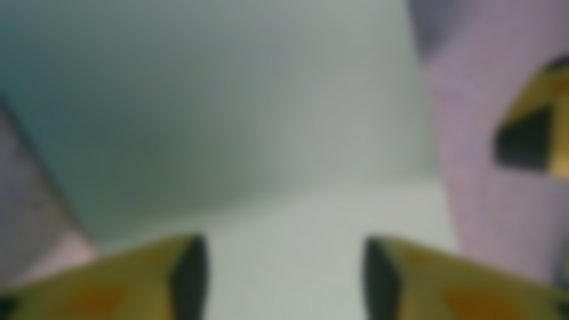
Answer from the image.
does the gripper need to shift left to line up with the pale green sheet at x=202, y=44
yep

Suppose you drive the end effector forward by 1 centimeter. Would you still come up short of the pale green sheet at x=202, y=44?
yep

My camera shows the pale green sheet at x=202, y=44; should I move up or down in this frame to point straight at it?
up

